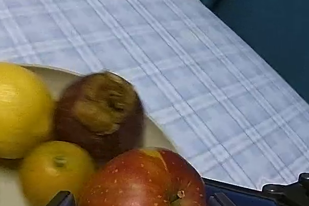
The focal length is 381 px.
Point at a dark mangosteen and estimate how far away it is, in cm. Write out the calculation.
Location: (100, 118)
Edges: (61, 92), (142, 139)
Span in pixels = sqrt((142 - 61)^2 + (139 - 92)^2) = 94 px
Physical span: about 5.2 cm
Distance from the camera = focal length * physical span / span in pixels = 381 * 5.2 / 94 = 21.1 cm
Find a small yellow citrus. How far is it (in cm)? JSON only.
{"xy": [57, 174], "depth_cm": 17.5}
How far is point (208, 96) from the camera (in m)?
0.331
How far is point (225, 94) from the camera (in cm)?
34.3
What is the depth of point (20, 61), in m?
0.273
